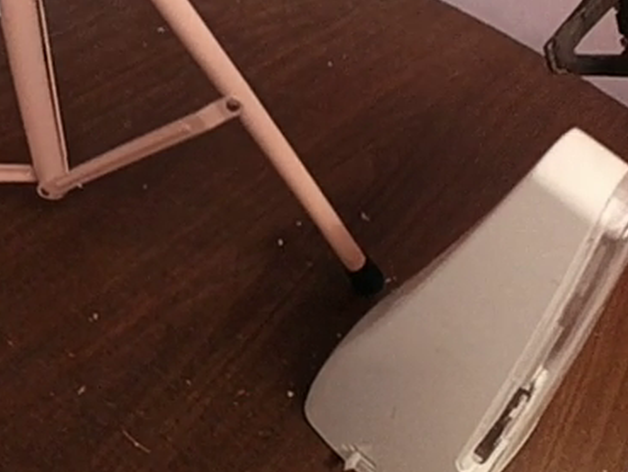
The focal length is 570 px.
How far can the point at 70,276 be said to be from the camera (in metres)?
0.34

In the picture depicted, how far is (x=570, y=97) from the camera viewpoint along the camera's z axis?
58.2 cm

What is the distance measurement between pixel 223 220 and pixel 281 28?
275mm

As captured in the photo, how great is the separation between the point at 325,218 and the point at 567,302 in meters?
0.17

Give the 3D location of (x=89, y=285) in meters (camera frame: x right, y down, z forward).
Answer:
(-0.139, 0.029, 0.336)

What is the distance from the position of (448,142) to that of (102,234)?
0.964 feet

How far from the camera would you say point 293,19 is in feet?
1.92

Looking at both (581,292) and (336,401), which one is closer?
(581,292)

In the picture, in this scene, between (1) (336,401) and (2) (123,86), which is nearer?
(1) (336,401)

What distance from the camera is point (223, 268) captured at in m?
0.36

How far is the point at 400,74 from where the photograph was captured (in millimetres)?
541

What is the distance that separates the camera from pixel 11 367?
291 millimetres

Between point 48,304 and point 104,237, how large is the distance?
0.06 meters

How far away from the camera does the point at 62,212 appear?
370mm

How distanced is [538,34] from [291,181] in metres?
0.55

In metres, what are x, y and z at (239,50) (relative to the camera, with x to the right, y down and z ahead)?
(-0.071, -0.177, 0.526)

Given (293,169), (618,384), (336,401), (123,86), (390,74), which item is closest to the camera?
(336,401)

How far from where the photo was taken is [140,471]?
0.880ft

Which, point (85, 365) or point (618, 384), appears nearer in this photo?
point (85, 365)

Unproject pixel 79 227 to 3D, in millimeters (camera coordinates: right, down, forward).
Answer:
(-157, -7, 363)

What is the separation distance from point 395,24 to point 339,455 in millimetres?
484

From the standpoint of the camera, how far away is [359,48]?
1.845 feet

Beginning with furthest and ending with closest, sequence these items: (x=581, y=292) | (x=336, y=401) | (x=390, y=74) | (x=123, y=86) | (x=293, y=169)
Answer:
(x=390, y=74) > (x=123, y=86) > (x=293, y=169) > (x=336, y=401) > (x=581, y=292)
